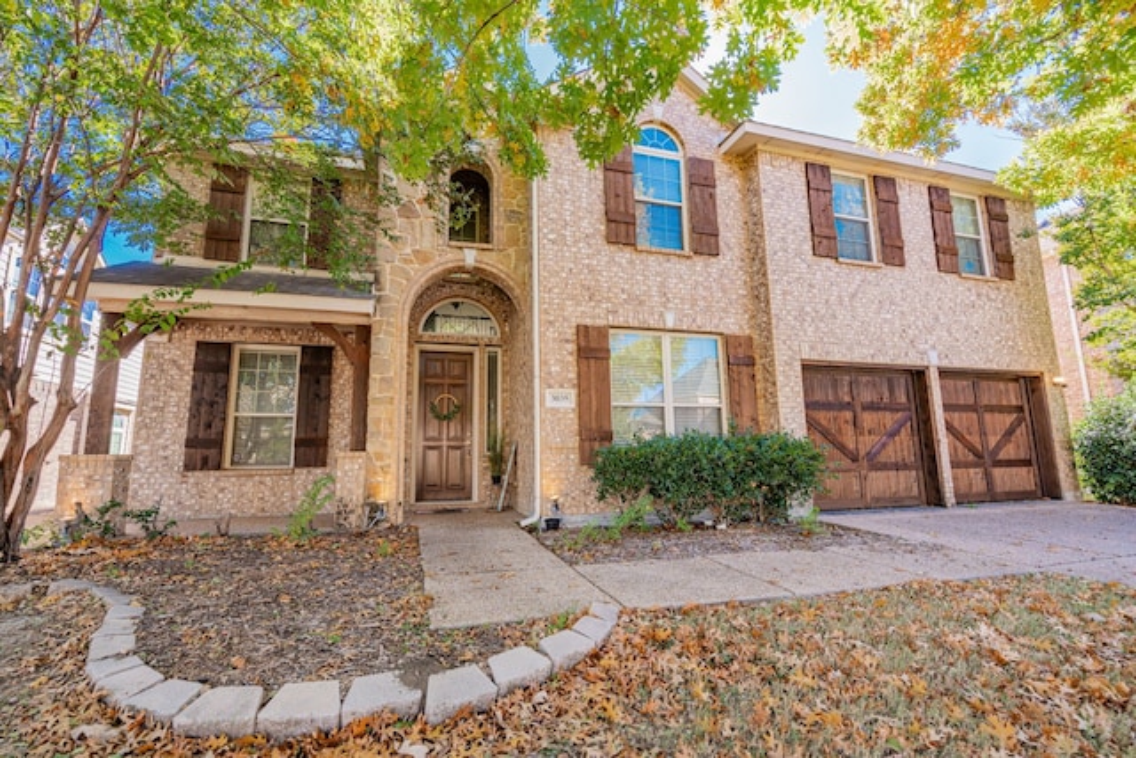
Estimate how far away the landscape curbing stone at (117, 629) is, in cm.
263.5
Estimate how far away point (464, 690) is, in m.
1.998
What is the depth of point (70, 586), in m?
3.354
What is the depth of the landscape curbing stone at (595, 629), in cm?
260.8
